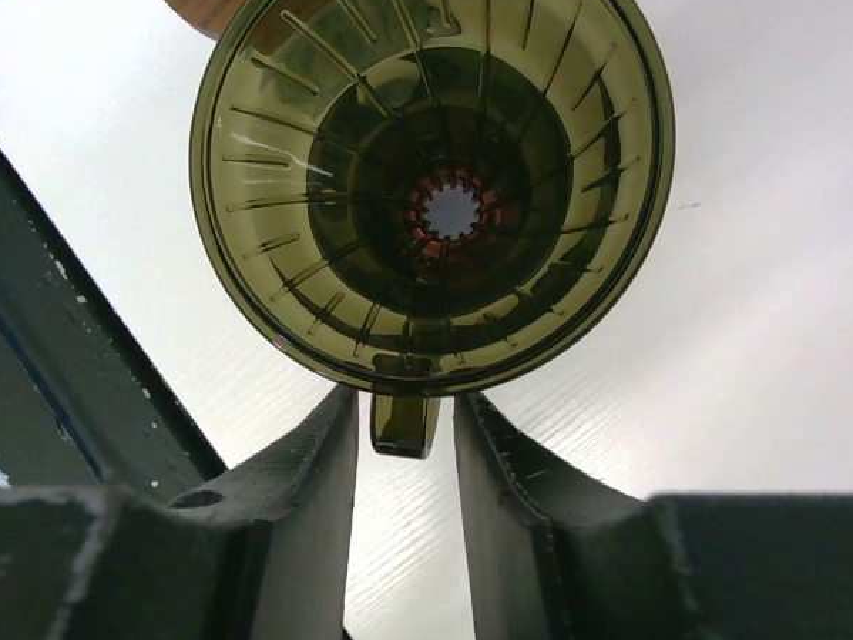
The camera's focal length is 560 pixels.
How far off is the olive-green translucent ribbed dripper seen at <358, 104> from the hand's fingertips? 84 millimetres, roughly.
